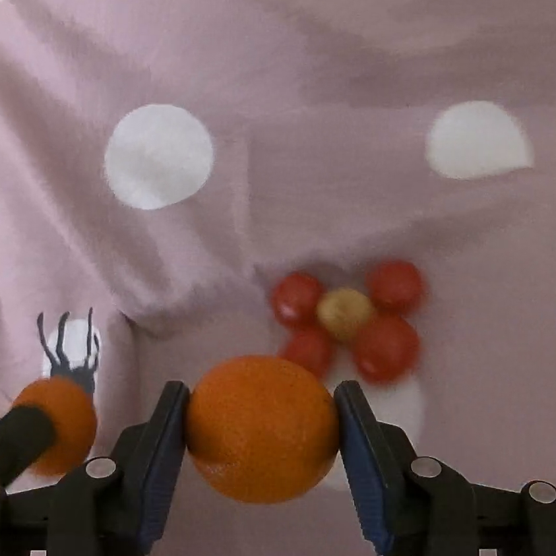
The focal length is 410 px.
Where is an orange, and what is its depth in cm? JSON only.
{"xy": [259, 418], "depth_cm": 9.8}
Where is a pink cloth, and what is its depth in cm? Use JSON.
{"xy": [186, 73], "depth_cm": 21.9}
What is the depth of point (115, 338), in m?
0.218
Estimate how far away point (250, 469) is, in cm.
9.4
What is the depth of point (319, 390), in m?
0.109
